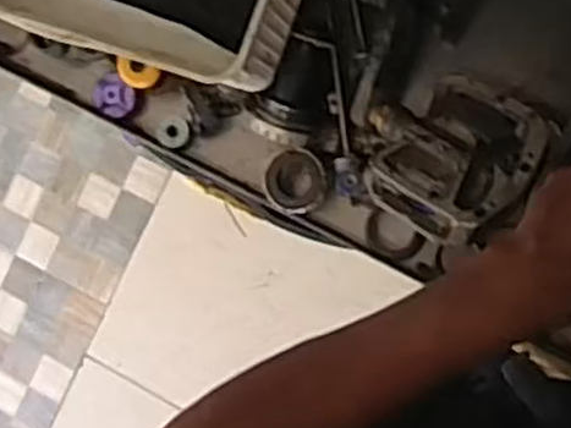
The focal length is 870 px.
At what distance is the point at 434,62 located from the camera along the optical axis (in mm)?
596

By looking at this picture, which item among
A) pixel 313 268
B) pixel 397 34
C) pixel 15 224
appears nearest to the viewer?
pixel 397 34

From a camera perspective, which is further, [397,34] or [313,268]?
[313,268]

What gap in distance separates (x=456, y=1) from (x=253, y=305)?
0.97 m

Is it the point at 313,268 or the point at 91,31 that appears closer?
the point at 91,31

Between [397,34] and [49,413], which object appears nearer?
[397,34]

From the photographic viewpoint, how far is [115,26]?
1.950 feet

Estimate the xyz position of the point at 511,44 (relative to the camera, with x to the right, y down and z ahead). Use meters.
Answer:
(0.154, -0.116, 0.586)

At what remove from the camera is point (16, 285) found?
159.7cm

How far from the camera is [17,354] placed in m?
1.60

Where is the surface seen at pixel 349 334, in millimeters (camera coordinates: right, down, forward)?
(33, 63, 451)

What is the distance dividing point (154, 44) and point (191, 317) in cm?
98.5

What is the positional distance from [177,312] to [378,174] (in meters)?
1.03

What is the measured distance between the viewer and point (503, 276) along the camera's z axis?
440 mm

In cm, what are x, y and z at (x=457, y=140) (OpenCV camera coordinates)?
(10.7, -4.6, 53.6)

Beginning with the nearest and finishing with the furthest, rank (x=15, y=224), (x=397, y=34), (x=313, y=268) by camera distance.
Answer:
1. (x=397, y=34)
2. (x=313, y=268)
3. (x=15, y=224)

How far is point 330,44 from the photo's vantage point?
581 millimetres

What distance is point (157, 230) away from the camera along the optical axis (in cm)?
152.6

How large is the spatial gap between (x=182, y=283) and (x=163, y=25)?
3.192 feet

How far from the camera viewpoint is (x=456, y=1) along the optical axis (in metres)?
0.59

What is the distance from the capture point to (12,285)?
159.8 cm

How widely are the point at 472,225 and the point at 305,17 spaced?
0.18 metres

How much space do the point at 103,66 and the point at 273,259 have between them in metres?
0.85
